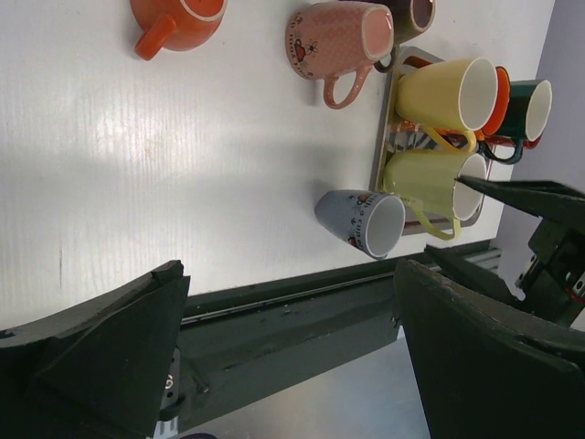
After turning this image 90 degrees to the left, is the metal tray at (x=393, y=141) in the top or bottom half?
top
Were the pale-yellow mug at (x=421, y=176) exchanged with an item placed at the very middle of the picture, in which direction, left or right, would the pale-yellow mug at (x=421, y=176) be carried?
left
